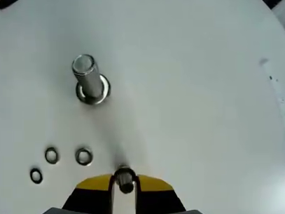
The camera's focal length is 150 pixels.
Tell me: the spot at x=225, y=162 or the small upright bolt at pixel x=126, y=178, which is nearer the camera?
Measured from the camera, the closer of the spot at x=225, y=162 and the small upright bolt at pixel x=126, y=178 is the small upright bolt at pixel x=126, y=178.
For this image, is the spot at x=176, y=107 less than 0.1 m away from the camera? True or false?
false
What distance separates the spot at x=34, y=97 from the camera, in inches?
Relative to the camera, the spot at x=34, y=97 sits at a depth of 5.8 in.
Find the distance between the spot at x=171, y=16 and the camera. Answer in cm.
Looking through the camera, the spot at x=171, y=16 is about 21.6 cm away.
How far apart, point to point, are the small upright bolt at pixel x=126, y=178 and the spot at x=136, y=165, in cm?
Straight-line distance, the small upright bolt at pixel x=126, y=178 to the spot at x=136, y=165: 3.2 cm.
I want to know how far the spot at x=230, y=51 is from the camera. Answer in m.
Along the camera's viewing axis, the spot at x=230, y=51 is 0.218 m out.
